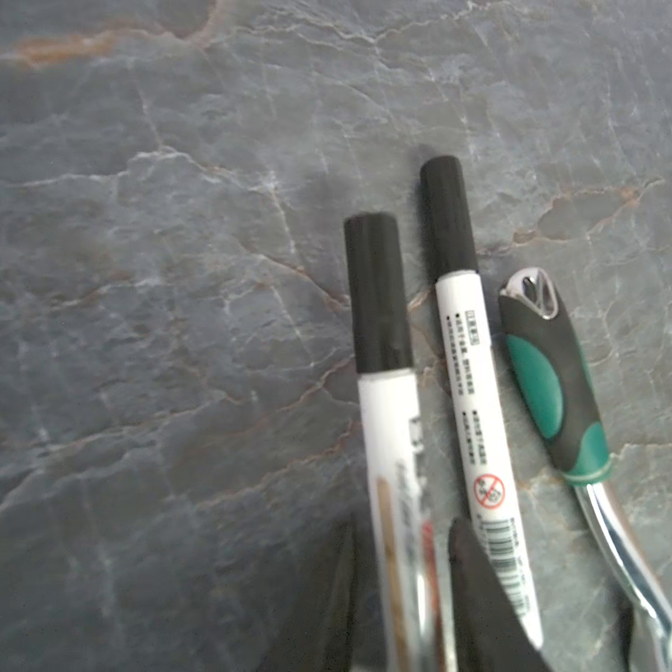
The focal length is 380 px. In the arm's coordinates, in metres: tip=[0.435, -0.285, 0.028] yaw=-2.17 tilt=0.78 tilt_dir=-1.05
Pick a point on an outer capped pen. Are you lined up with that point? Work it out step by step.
Outer capped pen: at (385, 420)
Spot straight below the gripper: (390, 544)
Gap right in the picture ~ -0.006 m
Gap up in the picture ~ 0.029 m
Picture right, in the arm's axes = (cos(yaw), sin(yaw)) = (cos(-2.17), sin(-2.17)) = (-0.564, -0.826)
Picture up, in the arm's axes = (-sin(yaw), cos(yaw)) = (0.826, -0.564)
Move = gap right * picture right + gap up * picture up = -0.006 * (-0.564, -0.826) + 0.029 * (0.826, -0.564) = (0.027, -0.011) m
New position = tip + move = (0.435, -0.285) + (0.027, -0.011) = (0.462, -0.296) m
Length of the move = sqrt(0.027**2 + (-0.011)**2) = 0.029 m
Lined up (within 0.02 m)? 0.029 >= 0.02, so no
